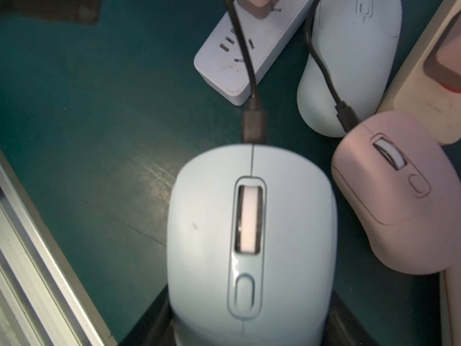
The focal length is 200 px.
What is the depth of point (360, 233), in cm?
16.0
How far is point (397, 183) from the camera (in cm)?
12.0
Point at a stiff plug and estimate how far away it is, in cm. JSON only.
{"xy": [254, 126], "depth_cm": 8.5}
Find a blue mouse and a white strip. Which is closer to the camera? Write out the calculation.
Blue mouse: pixel (250, 220), depth ≈ 6.5 cm
White strip: pixel (228, 66), depth ≈ 15.1 cm
Depths: 6.5 < 15.1
Closer: blue mouse
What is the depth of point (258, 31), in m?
0.151
